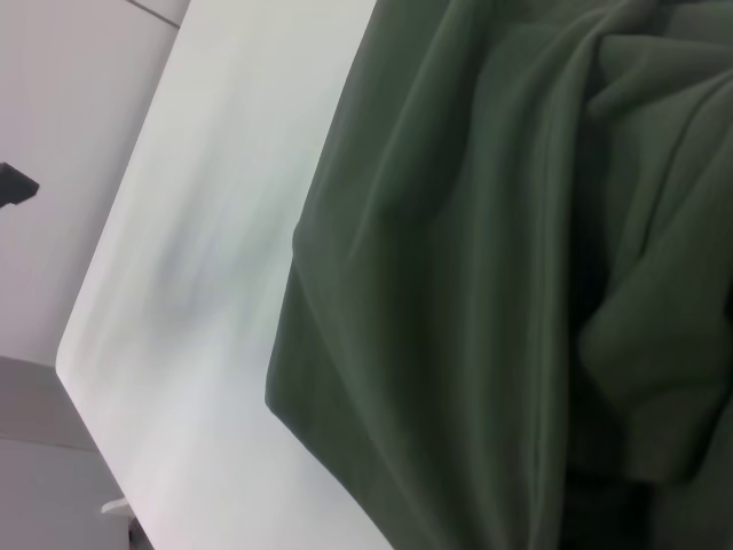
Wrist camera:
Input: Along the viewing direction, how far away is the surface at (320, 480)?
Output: about 34.4 centimeters
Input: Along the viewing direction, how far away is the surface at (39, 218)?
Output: about 72.7 centimeters
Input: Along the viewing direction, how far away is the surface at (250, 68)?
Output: about 56.8 centimeters
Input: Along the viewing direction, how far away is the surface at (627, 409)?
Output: about 22.0 centimeters
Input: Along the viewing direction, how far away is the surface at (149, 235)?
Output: about 63.2 centimeters
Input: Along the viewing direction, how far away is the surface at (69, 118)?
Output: about 71.8 centimeters
